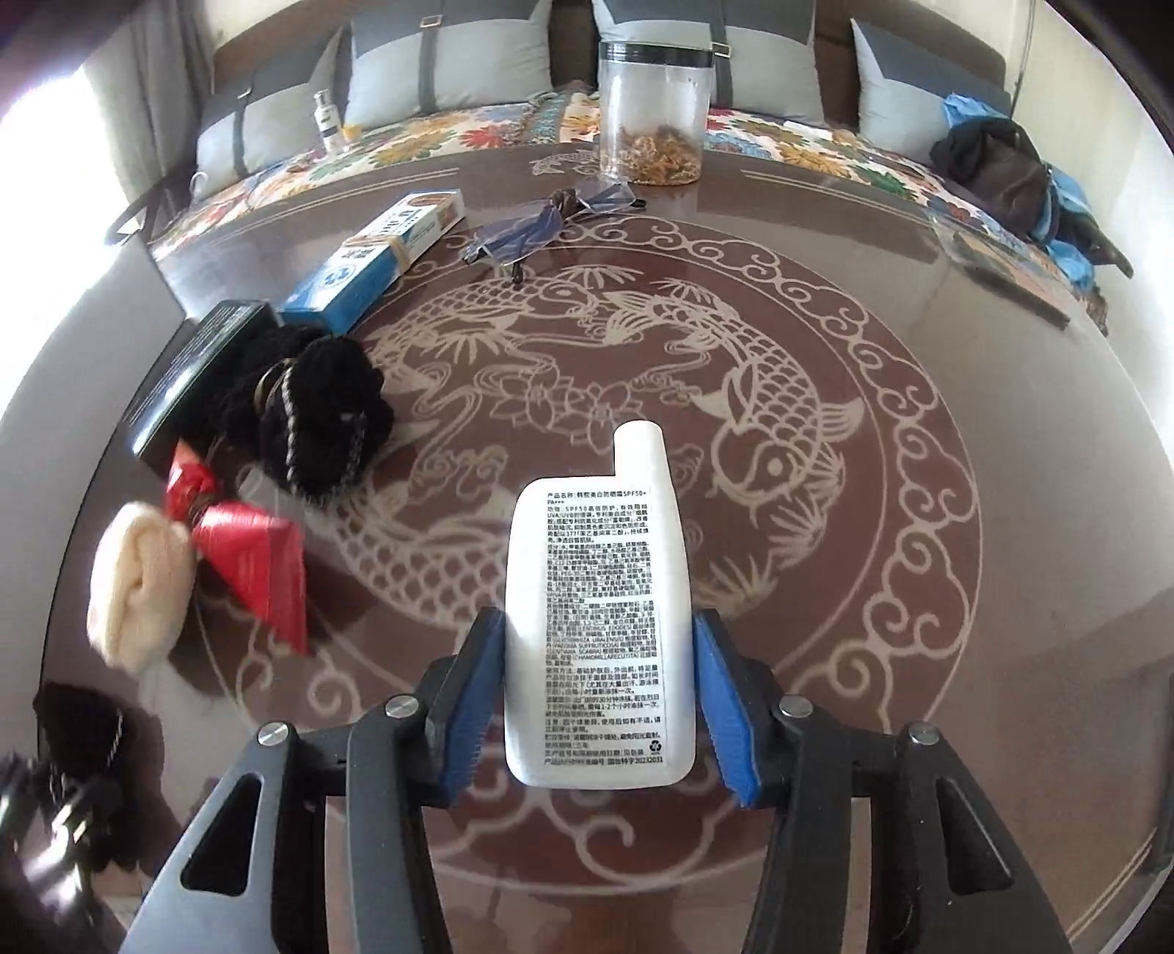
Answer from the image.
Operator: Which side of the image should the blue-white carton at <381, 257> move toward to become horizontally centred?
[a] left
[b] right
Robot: b
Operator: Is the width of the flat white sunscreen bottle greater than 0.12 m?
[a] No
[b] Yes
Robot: a
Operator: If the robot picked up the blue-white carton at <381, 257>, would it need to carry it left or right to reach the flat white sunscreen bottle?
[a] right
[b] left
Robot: a
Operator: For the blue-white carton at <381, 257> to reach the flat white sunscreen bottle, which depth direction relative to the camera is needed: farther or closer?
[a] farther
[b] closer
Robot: b
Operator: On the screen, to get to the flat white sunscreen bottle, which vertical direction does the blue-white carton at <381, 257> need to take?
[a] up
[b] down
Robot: b
